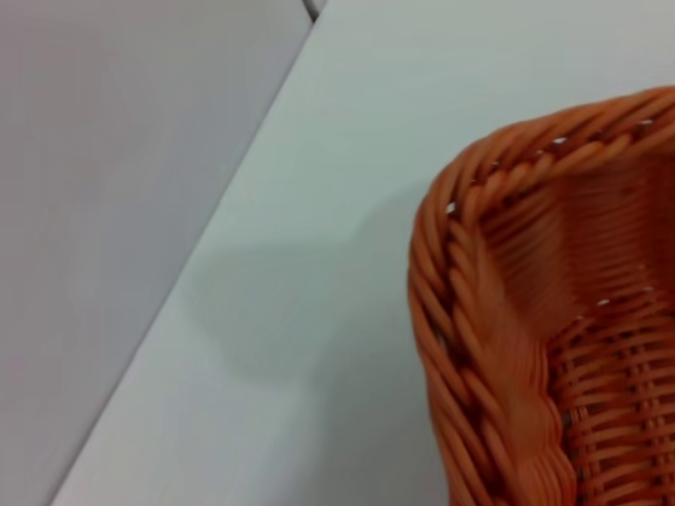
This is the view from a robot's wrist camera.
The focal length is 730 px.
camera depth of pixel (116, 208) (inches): 9.1
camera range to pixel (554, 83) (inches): 10.6
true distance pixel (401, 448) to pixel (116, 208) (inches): 4.9
